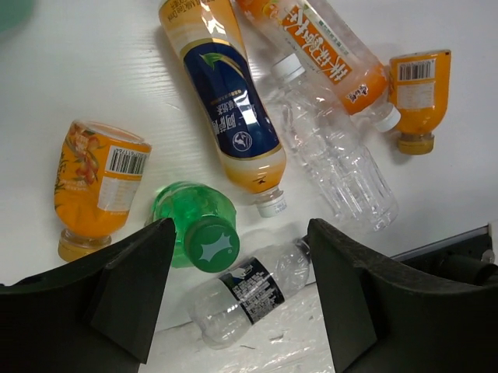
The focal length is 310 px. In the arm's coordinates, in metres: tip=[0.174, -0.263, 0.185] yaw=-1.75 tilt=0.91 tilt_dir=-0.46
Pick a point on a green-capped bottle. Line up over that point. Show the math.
Green-capped bottle: at (201, 211)
Spot straight below the gripper: (202, 208)
Error right in the image ≈ -0.001 m
Error up in the image ≈ -0.003 m
Image right, in the arm's axes = (cos(yaw), sin(yaw)) = (cos(-1.75), sin(-1.75)) = (-0.178, -0.984)
Image up, in the arm's axes = (-sin(yaw), cos(yaw)) = (0.984, -0.178)
Move = error right * image right + error up * image up = -0.001 * (-0.178, -0.984) + (-0.003) * (0.984, -0.178) = (-0.003, 0.002) m
Target = tip + move = (0.174, -0.263) + (-0.003, 0.002) = (0.171, -0.261) m
Length of the move = sqrt((-0.003)^2 + 0.002^2) = 0.004 m
Already lined up (within 0.02 m)? 0.004 < 0.02, so yes
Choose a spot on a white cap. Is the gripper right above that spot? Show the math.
White cap: at (288, 69)
Spot straight below the gripper: (202, 208)
Error right in the image ≈ 0.090 m
Error up in the image ≈ 0.129 m
Image right, in the arm's axes = (cos(yaw), sin(yaw)) = (cos(-1.75), sin(-1.75)) = (-0.178, -0.984)
Image up, in the arm's axes = (-sin(yaw), cos(yaw)) = (0.984, -0.178)
Move = error right * image right + error up * image up = 0.090 * (-0.178, -0.984) + 0.129 * (0.984, -0.178) = (0.111, -0.112) m
Target = tip + move = (0.174, -0.263) + (0.111, -0.112) = (0.285, -0.375) m
Length of the move = sqrt(0.111^2 + (-0.112)^2) = 0.158 m
Lined up (within 0.02 m)? 0.158 >= 0.02, so no
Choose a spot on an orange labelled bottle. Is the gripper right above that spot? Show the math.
Orange labelled bottle: at (103, 159)
Spot straight below the gripper: (202, 208)
Error right in the image ≈ -0.072 m
Error up in the image ≈ 0.037 m
Image right, in the arm's axes = (cos(yaw), sin(yaw)) = (cos(-1.75), sin(-1.75)) = (-0.178, -0.984)
Image up, in the arm's axes = (-sin(yaw), cos(yaw)) = (0.984, -0.178)
Move = error right * image right + error up * image up = -0.072 * (-0.178, -0.984) + 0.037 * (0.984, -0.178) = (0.049, 0.064) m
Target = tip + move = (0.174, -0.263) + (0.049, 0.064) = (0.223, -0.199) m
Length of the move = sqrt(0.049^2 + 0.064^2) = 0.081 m
Lined up (within 0.02 m)? 0.081 >= 0.02, so no
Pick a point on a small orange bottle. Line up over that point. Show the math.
Small orange bottle: at (419, 89)
Spot straight below the gripper: (202, 208)
Error right in the image ≈ 0.243 m
Error up in the image ≈ 0.121 m
Image right, in the arm's axes = (cos(yaw), sin(yaw)) = (cos(-1.75), sin(-1.75)) = (-0.178, -0.984)
Image up, in the arm's axes = (-sin(yaw), cos(yaw)) = (0.984, -0.178)
Move = error right * image right + error up * image up = 0.243 * (-0.178, -0.984) + 0.121 * (0.984, -0.178) = (0.076, -0.261) m
Target = tip + move = (0.174, -0.263) + (0.076, -0.261) = (0.250, -0.524) m
Length of the move = sqrt(0.076^2 + (-0.261)^2) = 0.272 m
Already lined up (within 0.02 m)? 0.272 >= 0.02, so no
